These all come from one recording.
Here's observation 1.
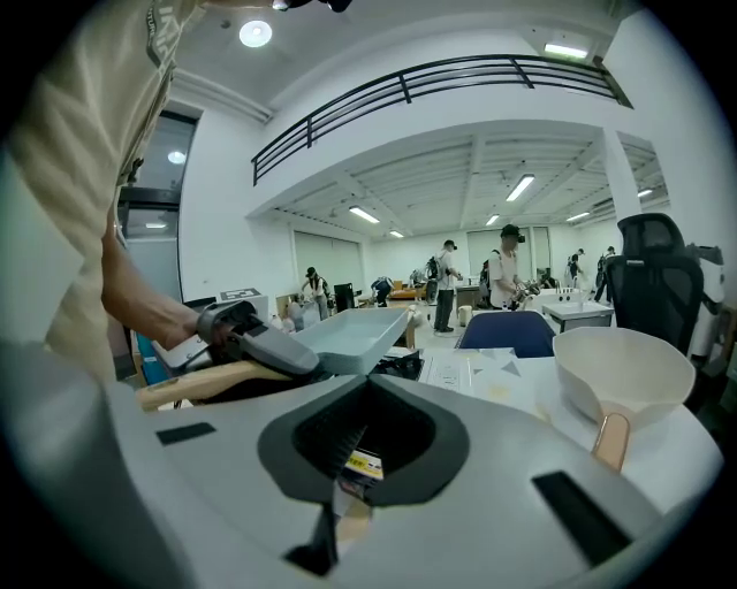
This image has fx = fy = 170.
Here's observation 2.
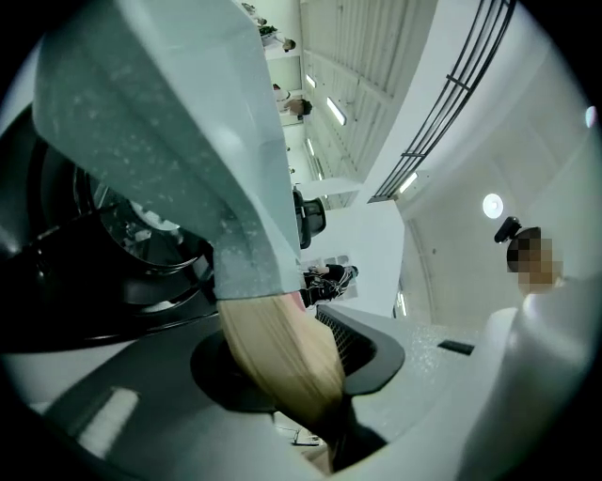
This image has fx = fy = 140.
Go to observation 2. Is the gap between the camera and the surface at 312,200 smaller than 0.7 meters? no
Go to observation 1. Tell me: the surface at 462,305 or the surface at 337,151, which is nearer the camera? the surface at 337,151
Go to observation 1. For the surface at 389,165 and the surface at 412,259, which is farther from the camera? the surface at 412,259
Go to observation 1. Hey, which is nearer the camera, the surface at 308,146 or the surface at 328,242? the surface at 308,146
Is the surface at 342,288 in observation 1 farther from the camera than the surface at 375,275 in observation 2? yes
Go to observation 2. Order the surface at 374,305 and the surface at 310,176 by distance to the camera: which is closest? the surface at 374,305
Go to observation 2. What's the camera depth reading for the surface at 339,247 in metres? 3.1 meters
